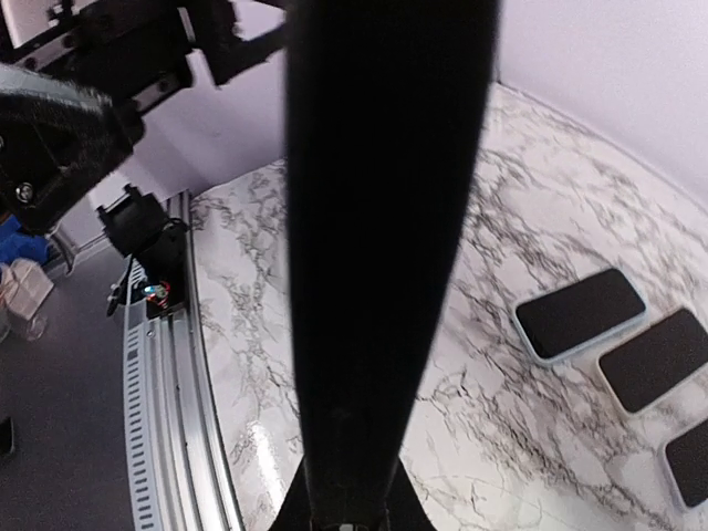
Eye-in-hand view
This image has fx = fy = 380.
- Of the spot at 239,437 and the spot at 675,207, which has the smaller depth? Answer in a sentence.
- The spot at 239,437 is nearer.
- quick check: the spot at 416,445 or the spot at 633,80 closer to cam? Answer in a sentence.
- The spot at 416,445 is closest.
- How far is it from the spot at 593,169 over to the spot at 633,80? Tell me briefly.
- approx 17.8 centimetres
- Compute the depth of the spot at 456,468 in camera coordinates. Answer in a sentence.
- It's 28.6 centimetres away.
- What's the range from the camera to the spot at 593,169? Tell me briefly.
- Estimated at 49.4 centimetres.
- What's the camera's distance to the spot at 134,165? Tell me briefly.
- Somewhere near 64.8 centimetres.
- Taking depth into account, what's the distance between the spot at 675,207 and the spot at 239,437? Tell me briefly.
- Close to 64.3 centimetres.
